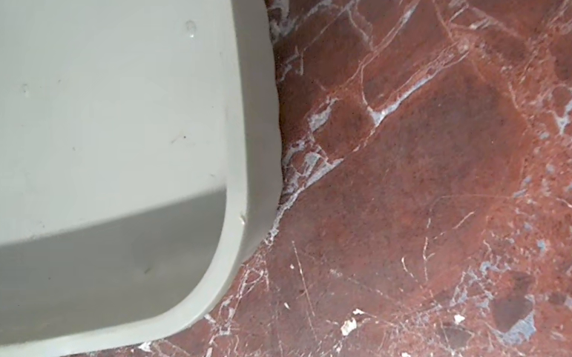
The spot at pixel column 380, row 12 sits 8.6 inches from the camera.
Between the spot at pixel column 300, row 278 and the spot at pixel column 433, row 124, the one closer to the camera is the spot at pixel column 433, row 124.
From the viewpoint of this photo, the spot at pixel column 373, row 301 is 8.9 inches away.
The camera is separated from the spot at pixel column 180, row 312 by 7.8 inches.
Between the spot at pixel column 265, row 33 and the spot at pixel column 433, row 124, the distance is 3.2 inches.
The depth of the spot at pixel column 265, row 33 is 8.7 inches.
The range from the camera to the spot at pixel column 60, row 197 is 12.3 inches.
